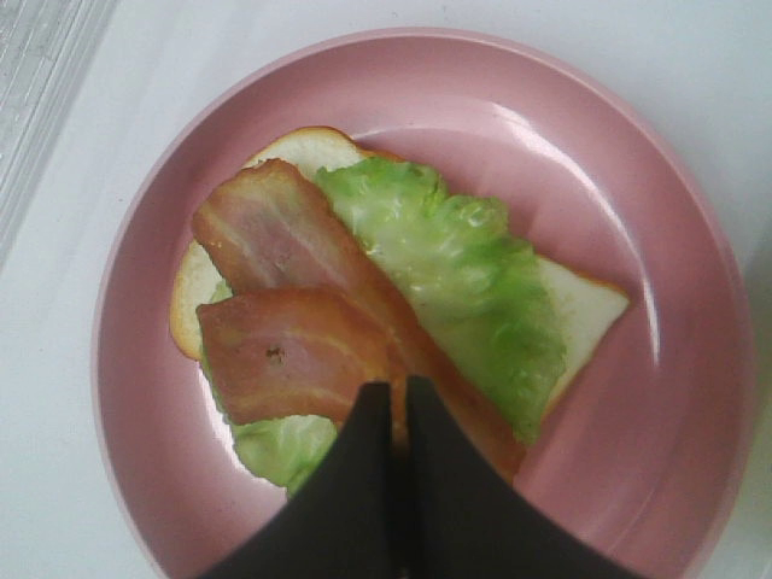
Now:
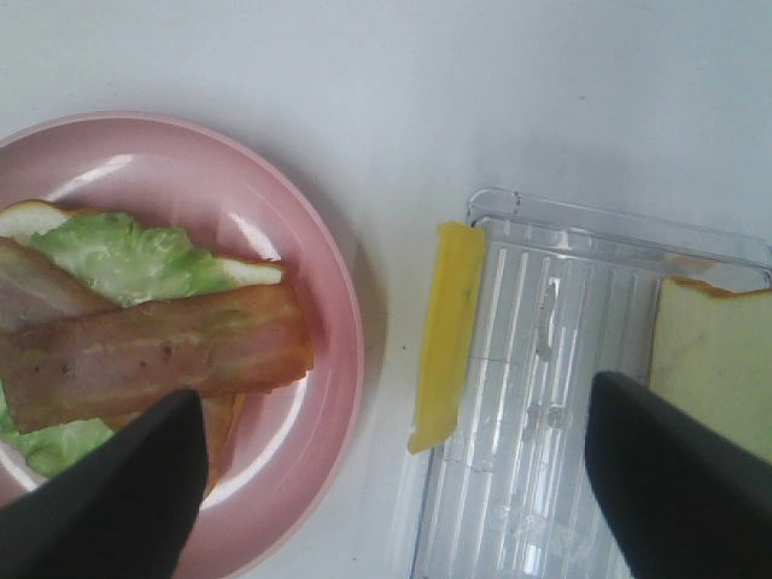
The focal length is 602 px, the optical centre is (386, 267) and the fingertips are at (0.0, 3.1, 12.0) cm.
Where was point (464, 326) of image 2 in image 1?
out of view
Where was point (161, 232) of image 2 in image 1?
[474, 202]
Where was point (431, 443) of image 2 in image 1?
out of view
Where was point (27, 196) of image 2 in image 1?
[323, 122]
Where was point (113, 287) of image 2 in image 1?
[394, 260]
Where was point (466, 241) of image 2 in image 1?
out of view
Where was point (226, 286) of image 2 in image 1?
[541, 299]
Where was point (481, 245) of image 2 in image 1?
out of view
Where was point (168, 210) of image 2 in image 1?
[478, 179]
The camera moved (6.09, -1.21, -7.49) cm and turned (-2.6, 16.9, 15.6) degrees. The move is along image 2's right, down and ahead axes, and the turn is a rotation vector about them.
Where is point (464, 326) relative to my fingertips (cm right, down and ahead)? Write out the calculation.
Same point in image 1: out of view, so can't triangulate
Depth: about 24.6 cm
Right of the camera = (x - centre x) * depth / focal length = (464 - 386) * 24.6 / 602 = 3.2 cm
Down from the camera = (y - centre y) * depth / focal length = (326 - 267) * 24.6 / 602 = 2.4 cm
From the fingertips = (right, down, depth) - fingertips = (3.2, 2.4, 24.6) - (0.0, 3.1, 12.0) = (3.2, -0.7, 12.6) cm
Between the fingers? no
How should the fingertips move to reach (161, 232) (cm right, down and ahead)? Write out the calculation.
Same point in image 1: (474, 202)
Lens distortion: small
Without the rotation = (474, 202) rotated by (2.6, -16.9, -15.6) degrees = (272, 177)
Disparity in x = 272 - 161 = 111 px
Pixels from centre = 272 - 386 = -114 px
Depth = (focal length * move right - pixels from centre * move ahead) / disparity = (602 * 6.09 - (-114) * (-7.49)) / 111 = (3666.18 - 853.86) / 111 = 2812.32 / 111 = 25.3 cm
Right of the camera = (x - centre x) * depth / focal length = (161 - 386) * 25.3 / 602 = -9.5 cm
Down from the camera = (y - centre y) * depth / focal length = (232 - 267) * 25.3 / 602 = -1.5 cm
From the fingertips = (right, down, depth) - fingertips = (-9.5, -1.5, 25.3) - (0.0, 3.1, 12.0) = (-9.5, -4.6, 13.3) cm
Between the fingers? no
